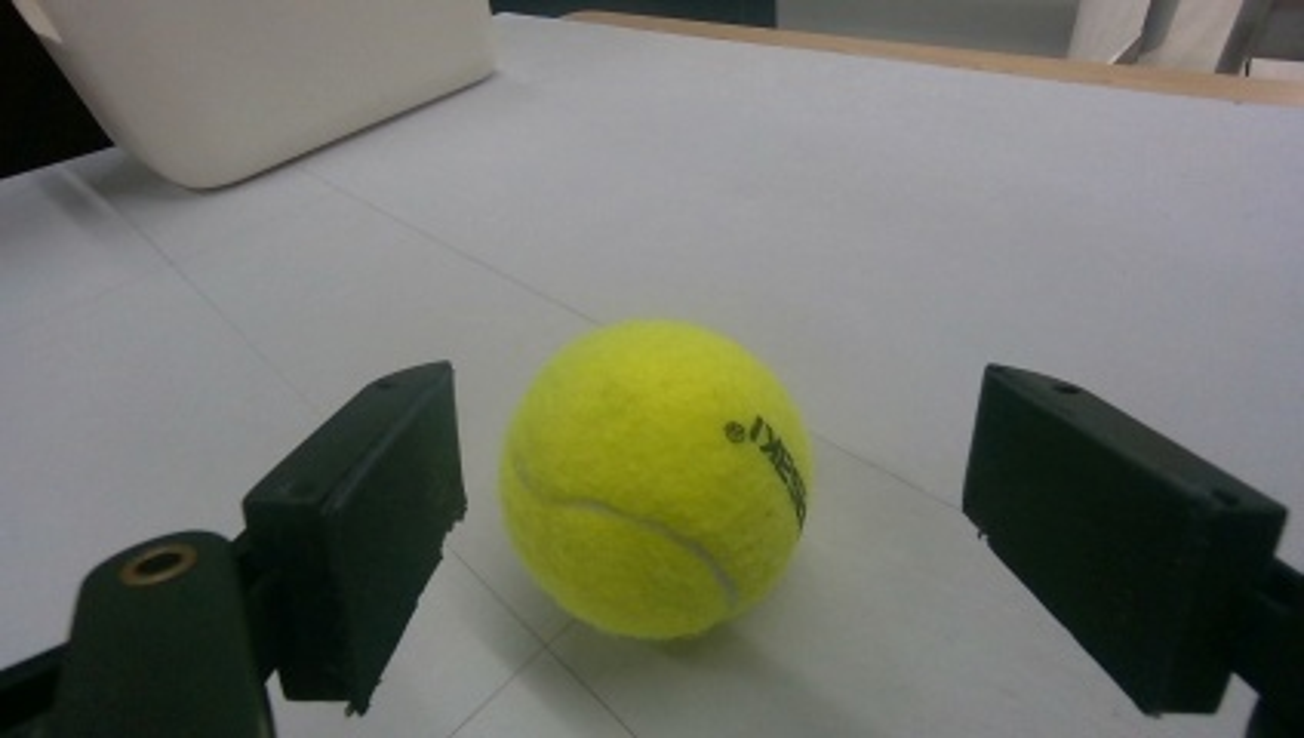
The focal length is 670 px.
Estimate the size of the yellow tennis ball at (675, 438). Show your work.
True size ≈ 6.2 cm
Endpoints: (585, 620), (725, 340)
Size in the image = sqrt((725 - 585)^2 + (620 - 340)^2) = 313 px
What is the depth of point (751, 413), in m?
0.12
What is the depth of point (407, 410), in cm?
8.1
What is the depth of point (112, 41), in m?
0.33
